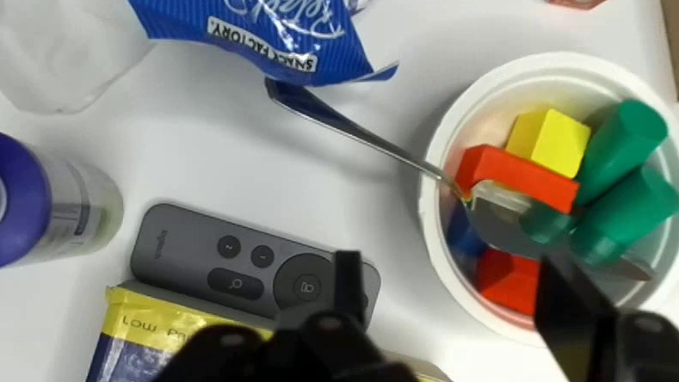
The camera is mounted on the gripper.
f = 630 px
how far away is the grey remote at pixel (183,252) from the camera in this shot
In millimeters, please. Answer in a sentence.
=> The image puts the grey remote at pixel (183,252) at a depth of 353 mm.
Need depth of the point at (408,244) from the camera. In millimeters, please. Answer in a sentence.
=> The distance between the lens and the point at (408,244) is 378 mm.
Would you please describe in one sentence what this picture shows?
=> A white surface holds a bowl of colourful blocks with a metal utensil resting in it, alongside a remote control, a container with a purple lid and some snack packaging, with dark gripper fingers at the bottom edge.
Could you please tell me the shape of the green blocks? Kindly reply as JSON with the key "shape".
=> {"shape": "cylinder"}
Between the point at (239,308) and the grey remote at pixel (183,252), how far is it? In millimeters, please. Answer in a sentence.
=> The straight-line distance between the grey remote at pixel (183,252) and the point at (239,308) is 45 mm.
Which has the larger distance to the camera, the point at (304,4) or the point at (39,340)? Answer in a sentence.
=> Comparing the point at (39,340) and the point at (304,4), the more distant object is the point at (39,340).
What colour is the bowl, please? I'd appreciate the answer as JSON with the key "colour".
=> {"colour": "white"}
